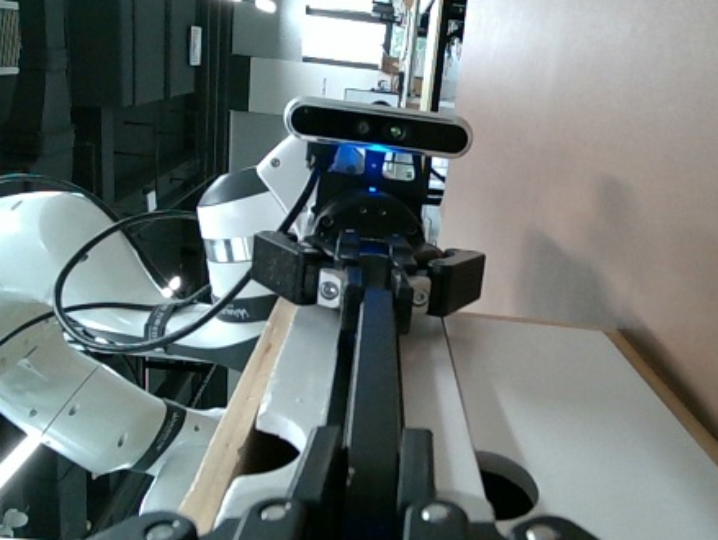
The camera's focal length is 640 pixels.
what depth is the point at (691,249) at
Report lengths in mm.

~304 mm

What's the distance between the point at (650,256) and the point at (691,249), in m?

~0.05 m

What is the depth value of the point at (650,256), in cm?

~35 cm

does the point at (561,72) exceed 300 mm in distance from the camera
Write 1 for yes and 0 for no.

1

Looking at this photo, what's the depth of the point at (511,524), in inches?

~8 in

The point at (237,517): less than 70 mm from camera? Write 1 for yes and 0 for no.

0

